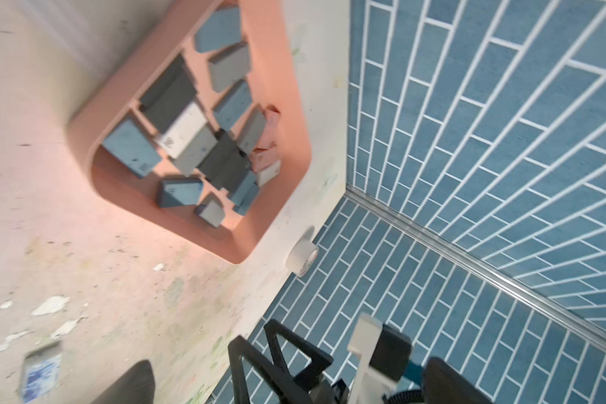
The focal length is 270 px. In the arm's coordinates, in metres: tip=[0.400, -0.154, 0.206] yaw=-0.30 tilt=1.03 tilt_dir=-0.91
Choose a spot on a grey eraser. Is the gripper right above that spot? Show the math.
Grey eraser: pixel (230, 64)
Where the gripper would land: (21, 131)
Gap right in the picture ≈ 0.149 m
Gap up in the picture ≈ -0.027 m, after correcting for the viewing angle (in raw pixels, the point is above the landing spot)
Picture right, in the arm's axes = (cos(yaw), sin(yaw)) = (cos(-0.30), sin(-0.30)) = (0.955, -0.296)
Picture up, in the arm's axes = (-sin(yaw), cos(yaw)) = (0.296, 0.955)
Move = gap right × picture right + gap up × picture up = 0.149 × (0.955, -0.296) + (-0.027) × (0.296, 0.955) = (0.134, -0.070) m
Target = tip + move = (0.400, -0.154) + (0.134, -0.070) = (0.534, -0.224) m
Distance to move = √(0.134² + (-0.070)²) = 0.151 m
Lined up (within 0.02 m)? 0.151 ≥ 0.02, so no
